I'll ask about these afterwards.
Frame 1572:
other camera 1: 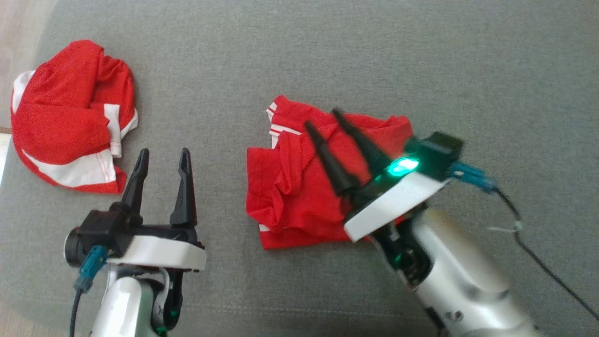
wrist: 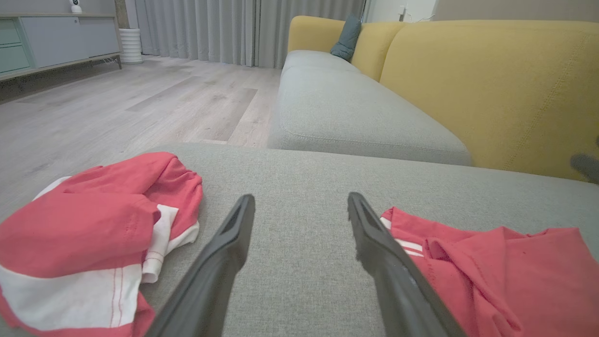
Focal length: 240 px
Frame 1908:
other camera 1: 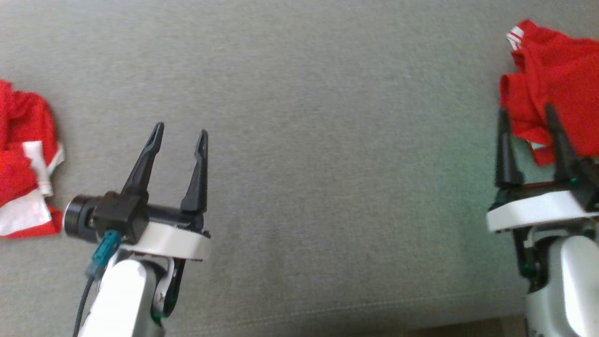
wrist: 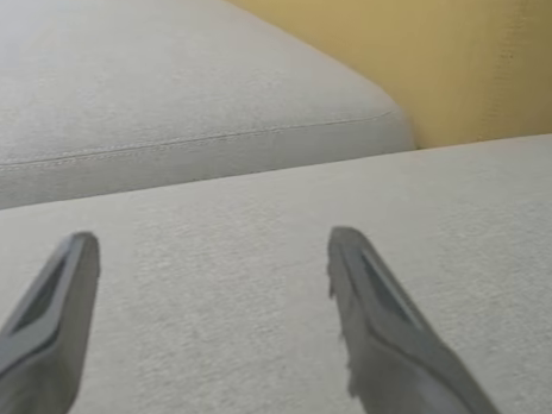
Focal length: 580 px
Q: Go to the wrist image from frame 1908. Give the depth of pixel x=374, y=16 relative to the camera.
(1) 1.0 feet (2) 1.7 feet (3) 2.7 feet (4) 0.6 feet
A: 3
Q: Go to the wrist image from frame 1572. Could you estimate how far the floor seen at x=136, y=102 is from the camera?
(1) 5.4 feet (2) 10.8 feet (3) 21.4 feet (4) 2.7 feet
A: 1
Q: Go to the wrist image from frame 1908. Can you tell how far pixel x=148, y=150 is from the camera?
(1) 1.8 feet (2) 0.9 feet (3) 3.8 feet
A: 1
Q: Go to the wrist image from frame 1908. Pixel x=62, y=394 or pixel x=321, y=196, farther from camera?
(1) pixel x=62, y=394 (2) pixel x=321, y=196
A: 2
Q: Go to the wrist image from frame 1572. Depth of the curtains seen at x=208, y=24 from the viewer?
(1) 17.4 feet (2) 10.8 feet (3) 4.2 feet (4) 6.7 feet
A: 2
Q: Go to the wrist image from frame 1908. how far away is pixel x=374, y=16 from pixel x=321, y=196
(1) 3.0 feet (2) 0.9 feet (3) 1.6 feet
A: 3
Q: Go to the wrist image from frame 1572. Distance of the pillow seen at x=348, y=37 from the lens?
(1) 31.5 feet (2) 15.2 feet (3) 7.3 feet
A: 3
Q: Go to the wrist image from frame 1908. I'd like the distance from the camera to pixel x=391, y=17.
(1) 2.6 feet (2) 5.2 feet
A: 1
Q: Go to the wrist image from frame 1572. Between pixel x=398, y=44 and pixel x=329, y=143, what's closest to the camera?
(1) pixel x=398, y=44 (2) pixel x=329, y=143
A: 2
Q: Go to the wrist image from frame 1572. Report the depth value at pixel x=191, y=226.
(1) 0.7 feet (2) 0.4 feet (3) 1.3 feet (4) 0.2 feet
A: 1
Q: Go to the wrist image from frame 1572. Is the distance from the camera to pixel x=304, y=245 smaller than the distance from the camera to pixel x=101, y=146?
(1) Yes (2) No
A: 1
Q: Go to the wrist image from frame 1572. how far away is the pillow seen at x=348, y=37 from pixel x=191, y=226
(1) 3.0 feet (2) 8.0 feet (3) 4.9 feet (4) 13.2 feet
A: 2
